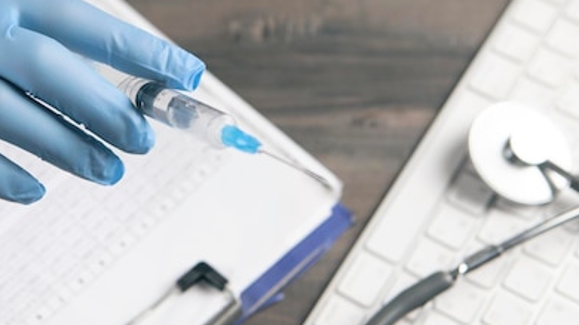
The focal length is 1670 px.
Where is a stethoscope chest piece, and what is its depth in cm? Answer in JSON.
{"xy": [518, 153], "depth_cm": 68.5}
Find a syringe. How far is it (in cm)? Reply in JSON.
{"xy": [199, 120], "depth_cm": 62.6}
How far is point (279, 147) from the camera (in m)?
0.708
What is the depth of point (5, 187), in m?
0.630
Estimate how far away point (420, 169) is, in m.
0.707
